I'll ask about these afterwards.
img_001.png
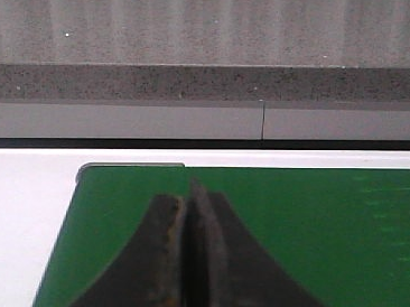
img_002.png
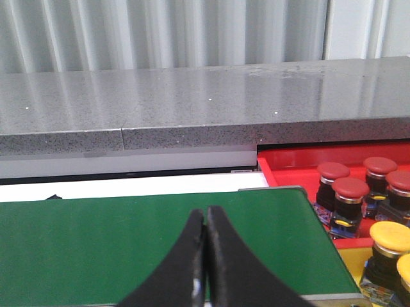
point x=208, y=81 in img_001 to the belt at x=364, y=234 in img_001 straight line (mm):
261
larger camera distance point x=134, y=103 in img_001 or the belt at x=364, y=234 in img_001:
point x=134, y=103 in img_001
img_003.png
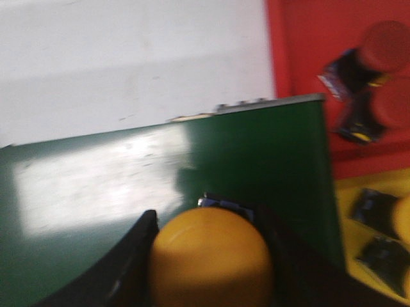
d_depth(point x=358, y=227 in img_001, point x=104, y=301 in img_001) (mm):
279
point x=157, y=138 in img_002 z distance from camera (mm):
516
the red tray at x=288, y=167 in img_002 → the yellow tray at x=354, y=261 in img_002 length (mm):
231
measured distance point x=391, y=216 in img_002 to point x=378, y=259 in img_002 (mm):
108
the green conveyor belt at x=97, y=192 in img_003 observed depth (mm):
215
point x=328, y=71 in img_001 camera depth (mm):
556
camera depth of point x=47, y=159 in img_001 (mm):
565
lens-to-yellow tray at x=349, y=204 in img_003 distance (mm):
284
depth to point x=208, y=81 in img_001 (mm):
559
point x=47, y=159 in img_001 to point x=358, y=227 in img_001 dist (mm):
336
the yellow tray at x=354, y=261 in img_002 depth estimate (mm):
331
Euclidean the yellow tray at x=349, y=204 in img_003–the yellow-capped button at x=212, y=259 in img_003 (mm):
236
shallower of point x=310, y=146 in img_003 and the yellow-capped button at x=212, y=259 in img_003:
yellow-capped button at x=212, y=259 in img_003
